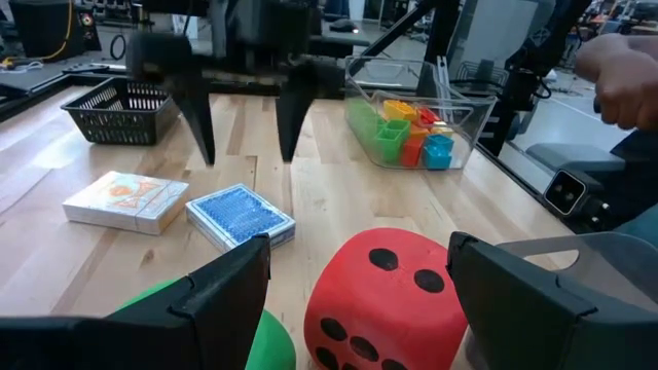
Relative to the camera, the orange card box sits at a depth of 0.317 m.
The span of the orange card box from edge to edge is 0.097 m.
